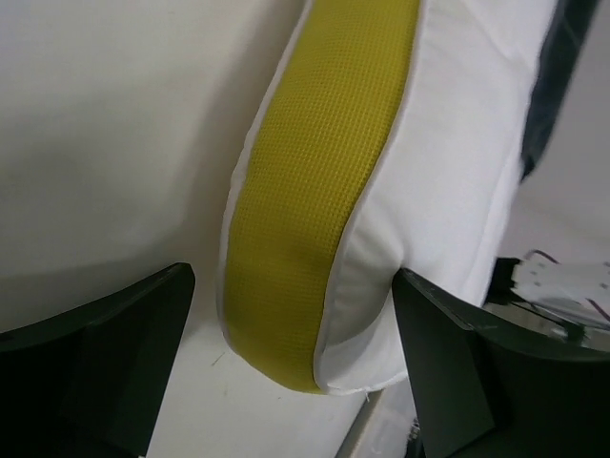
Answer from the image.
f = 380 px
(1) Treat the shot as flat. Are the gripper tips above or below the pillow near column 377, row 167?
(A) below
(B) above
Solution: (A)
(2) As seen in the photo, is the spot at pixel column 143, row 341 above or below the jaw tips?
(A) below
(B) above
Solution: (A)
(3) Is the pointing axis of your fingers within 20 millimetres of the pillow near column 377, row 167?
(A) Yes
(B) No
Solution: (B)
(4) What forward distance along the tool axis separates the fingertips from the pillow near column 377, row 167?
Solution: 1.6 centimetres.
